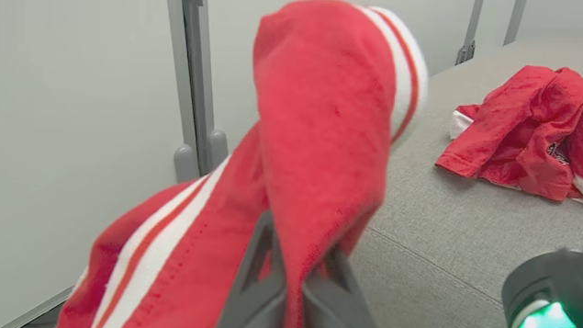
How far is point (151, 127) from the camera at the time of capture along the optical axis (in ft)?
2.436

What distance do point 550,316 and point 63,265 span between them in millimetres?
730

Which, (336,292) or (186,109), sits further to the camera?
(186,109)

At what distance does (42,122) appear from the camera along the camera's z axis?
60.6cm

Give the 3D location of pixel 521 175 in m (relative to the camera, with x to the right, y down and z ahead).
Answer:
(0.243, 0.013, 0.465)

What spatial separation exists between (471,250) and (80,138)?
545mm

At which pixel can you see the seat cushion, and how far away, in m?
[498,242], 0.420 m

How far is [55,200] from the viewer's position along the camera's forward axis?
0.657m

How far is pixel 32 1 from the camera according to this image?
54.8cm

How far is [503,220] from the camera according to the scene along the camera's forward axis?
44.1 cm

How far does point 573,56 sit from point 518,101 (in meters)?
0.603

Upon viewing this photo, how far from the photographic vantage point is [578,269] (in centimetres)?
7.7

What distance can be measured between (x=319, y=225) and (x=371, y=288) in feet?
1.311

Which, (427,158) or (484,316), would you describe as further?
(427,158)

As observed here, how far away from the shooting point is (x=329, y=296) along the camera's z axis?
7.4 centimetres

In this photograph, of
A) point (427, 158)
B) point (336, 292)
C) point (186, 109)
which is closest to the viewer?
point (336, 292)

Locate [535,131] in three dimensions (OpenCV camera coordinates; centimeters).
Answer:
(25.0, -3.3, 45.0)

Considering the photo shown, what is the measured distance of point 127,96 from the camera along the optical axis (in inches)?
27.15
